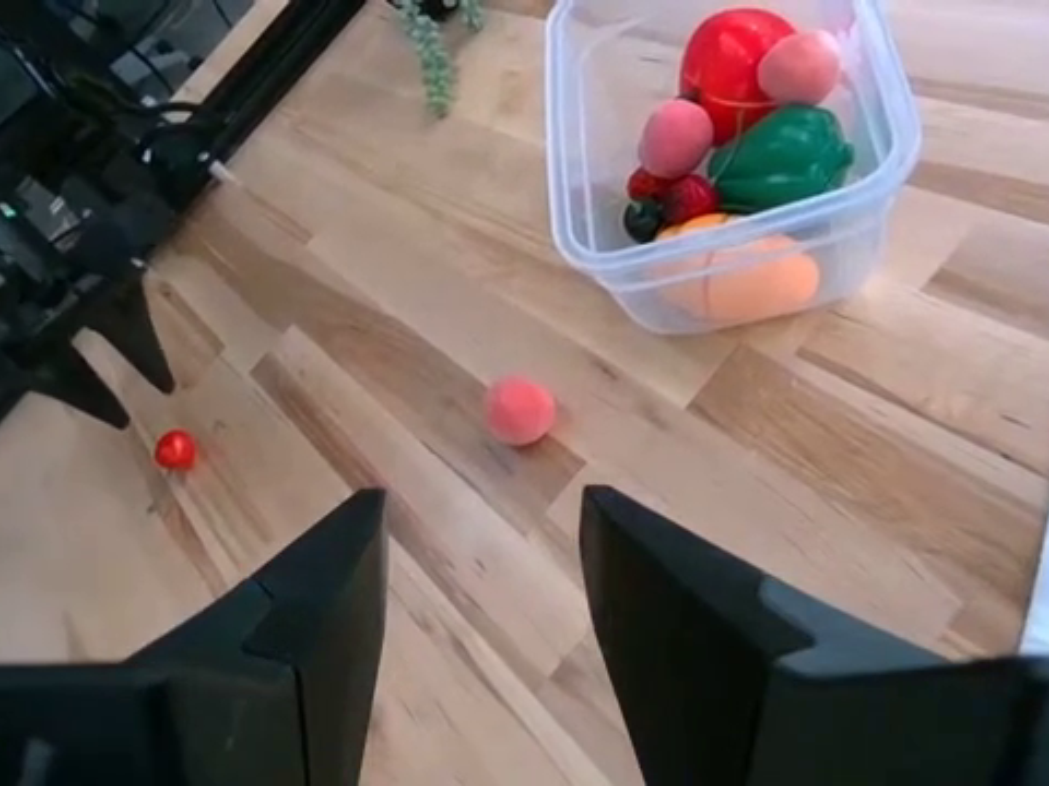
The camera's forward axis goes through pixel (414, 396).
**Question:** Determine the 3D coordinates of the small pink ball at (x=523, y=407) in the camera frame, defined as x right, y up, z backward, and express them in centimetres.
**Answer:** (4.4, -0.6, -32.7)

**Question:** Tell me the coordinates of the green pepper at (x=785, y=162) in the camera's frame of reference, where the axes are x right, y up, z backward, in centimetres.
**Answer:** (14.5, 9.4, -28.7)

